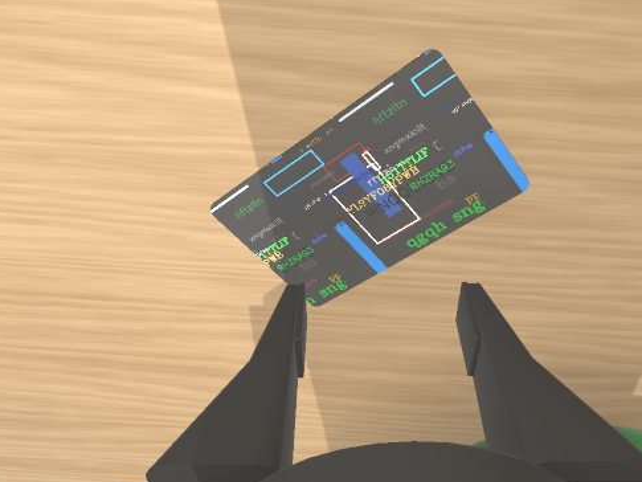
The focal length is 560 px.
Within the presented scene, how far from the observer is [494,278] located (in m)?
0.190

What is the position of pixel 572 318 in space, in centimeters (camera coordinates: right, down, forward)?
(9.0, 2.8, 19.9)

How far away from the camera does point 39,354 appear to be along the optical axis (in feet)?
0.753

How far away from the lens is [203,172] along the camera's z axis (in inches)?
6.81

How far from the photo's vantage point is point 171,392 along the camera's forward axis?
239mm

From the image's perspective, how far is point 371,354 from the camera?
21.7 cm

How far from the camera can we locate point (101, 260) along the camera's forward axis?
0.647 ft

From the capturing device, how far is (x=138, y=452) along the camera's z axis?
10.51 inches

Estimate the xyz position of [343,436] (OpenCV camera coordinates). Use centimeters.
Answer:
(1.0, 8.5, 25.0)

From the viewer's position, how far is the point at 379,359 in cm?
21.9

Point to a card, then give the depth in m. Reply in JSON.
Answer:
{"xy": [375, 183], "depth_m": 0.170}

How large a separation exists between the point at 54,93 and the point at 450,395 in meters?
0.178

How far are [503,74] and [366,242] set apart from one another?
0.221 ft

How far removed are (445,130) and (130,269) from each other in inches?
4.61
